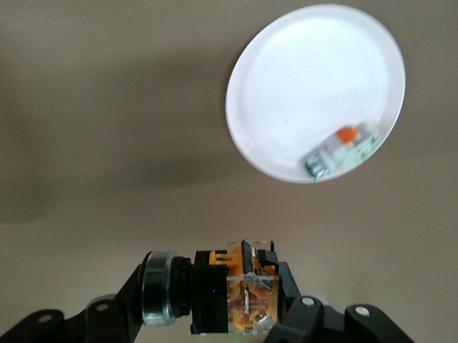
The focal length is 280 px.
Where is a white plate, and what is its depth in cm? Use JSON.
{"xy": [322, 71], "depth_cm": 29.1}
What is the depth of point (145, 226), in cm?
40.5
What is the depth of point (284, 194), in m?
0.369
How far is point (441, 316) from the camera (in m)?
0.478
